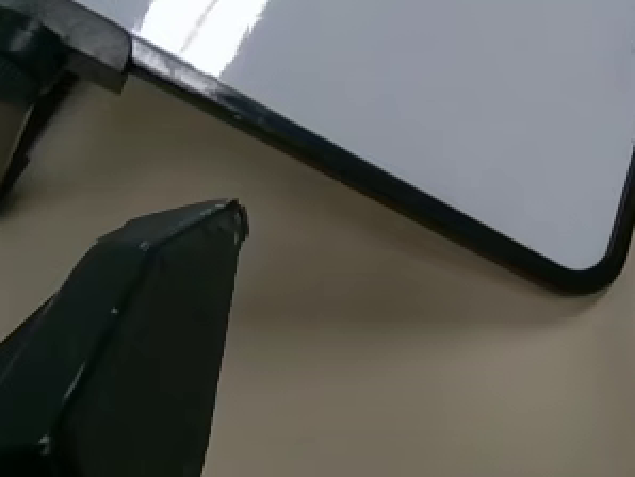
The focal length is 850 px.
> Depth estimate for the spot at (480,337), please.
0.16 meters.
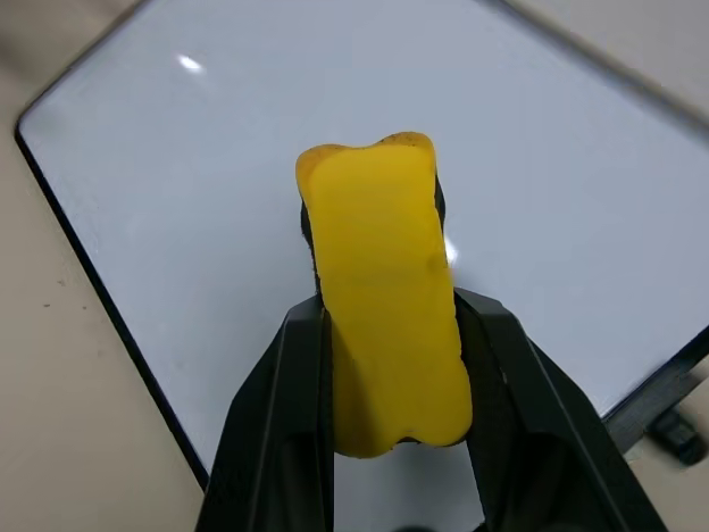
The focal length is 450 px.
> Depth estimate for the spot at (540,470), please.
0.06 meters.
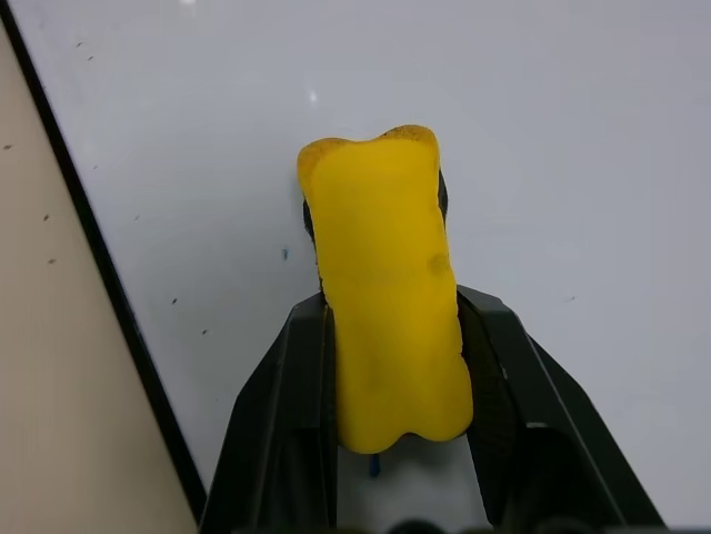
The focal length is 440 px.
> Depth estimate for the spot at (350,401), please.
0.08 meters.
